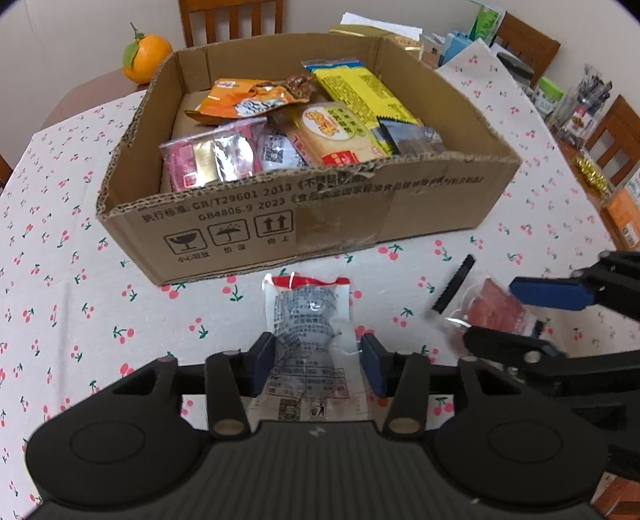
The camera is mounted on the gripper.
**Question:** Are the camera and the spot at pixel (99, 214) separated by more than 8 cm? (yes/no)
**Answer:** Yes

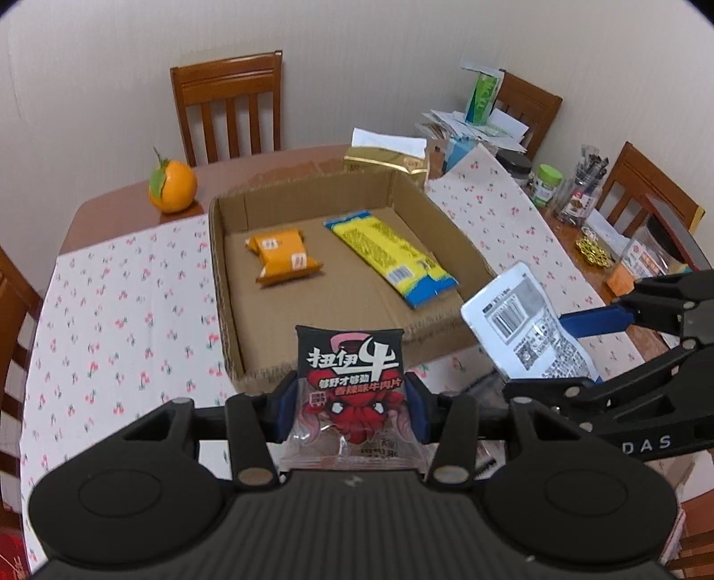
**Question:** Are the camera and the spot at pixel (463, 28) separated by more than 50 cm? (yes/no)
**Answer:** Yes

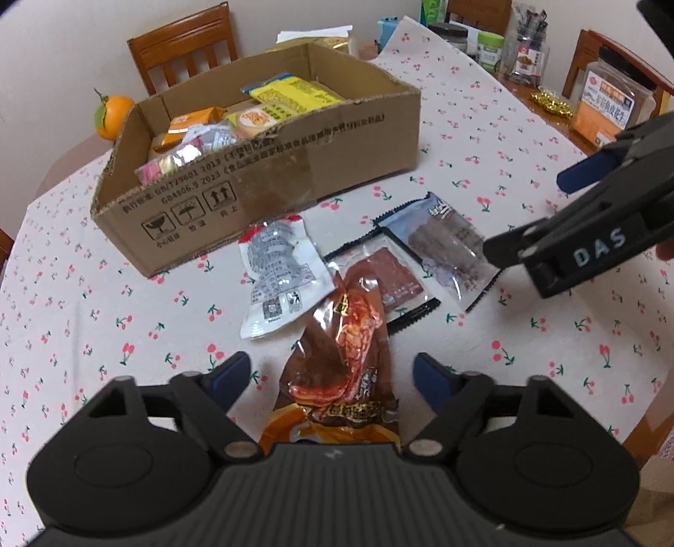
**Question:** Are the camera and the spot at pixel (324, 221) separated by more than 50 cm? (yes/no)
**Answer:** No

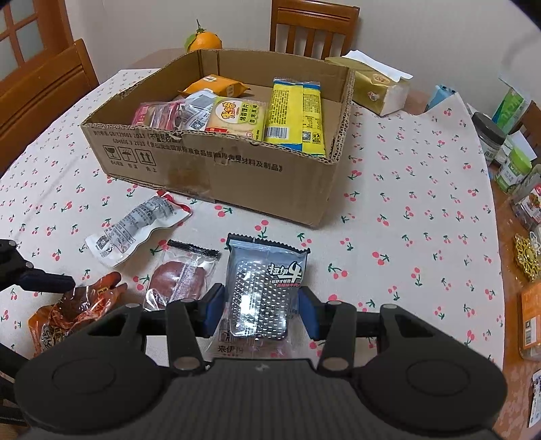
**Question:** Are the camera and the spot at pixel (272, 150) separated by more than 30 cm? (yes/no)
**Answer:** No

